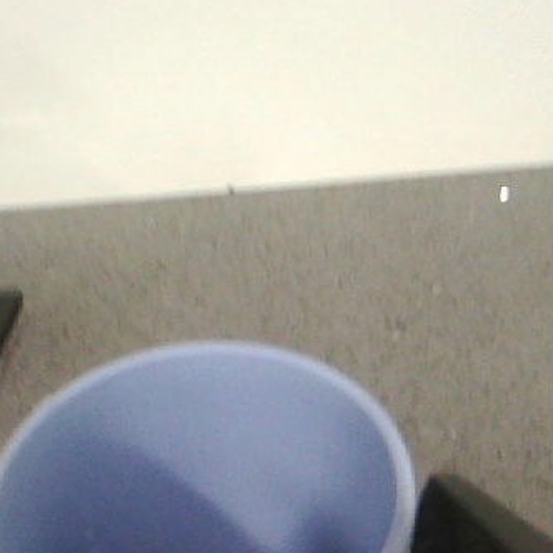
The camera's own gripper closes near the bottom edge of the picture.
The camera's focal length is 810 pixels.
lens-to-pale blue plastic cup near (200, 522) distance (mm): 204
